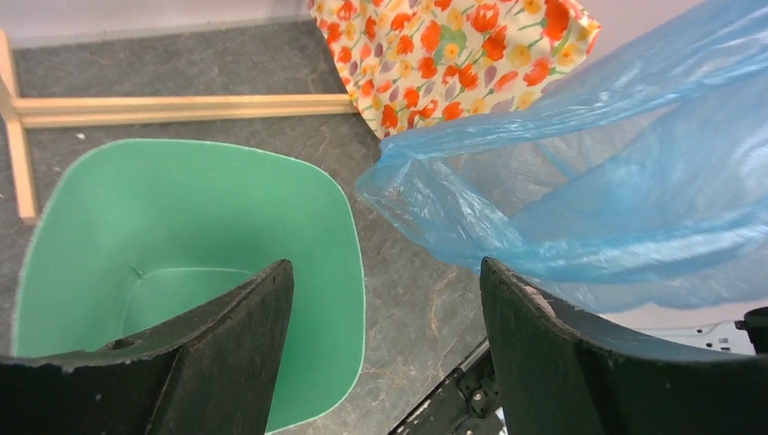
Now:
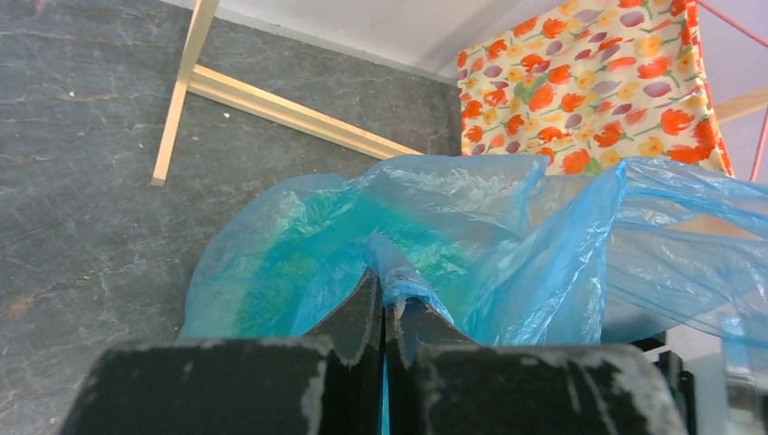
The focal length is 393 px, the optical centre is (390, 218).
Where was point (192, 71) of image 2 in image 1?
[13, 107]
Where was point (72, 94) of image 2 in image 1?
out of view
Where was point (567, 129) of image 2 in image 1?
[412, 9]
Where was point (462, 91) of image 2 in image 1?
[317, 19]
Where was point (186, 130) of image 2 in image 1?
[42, 164]
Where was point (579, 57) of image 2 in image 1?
out of view
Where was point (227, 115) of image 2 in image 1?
[81, 135]
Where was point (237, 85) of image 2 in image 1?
[70, 103]
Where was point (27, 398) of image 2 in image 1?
out of view
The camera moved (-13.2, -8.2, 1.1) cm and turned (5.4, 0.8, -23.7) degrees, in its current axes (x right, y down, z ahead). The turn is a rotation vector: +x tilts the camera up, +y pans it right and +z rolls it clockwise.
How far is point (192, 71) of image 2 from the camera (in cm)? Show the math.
Same point in image 1: (13, 107)
Lens distortion: small
Corrected for the turn = (13, 107) rotated by (-5.4, -0.8, 23.7) degrees = (85, 6)
Parallax in x = 85 - 192 = -107 px
Pixels from centre = 85 - 390 = -305 px
Depth = (focal length * move right - pixels from centre * move ahead) / parallax = (393 * (-13.2) - (-305) * 1.1) / (-107) = (-5187.6 - (-335.5)) / (-107) = -4852.1 / (-107) = 45.3 cm
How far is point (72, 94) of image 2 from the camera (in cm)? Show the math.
Same point in image 1: out of view, so can't triangulate
Depth by eye ≈ 41.0 cm
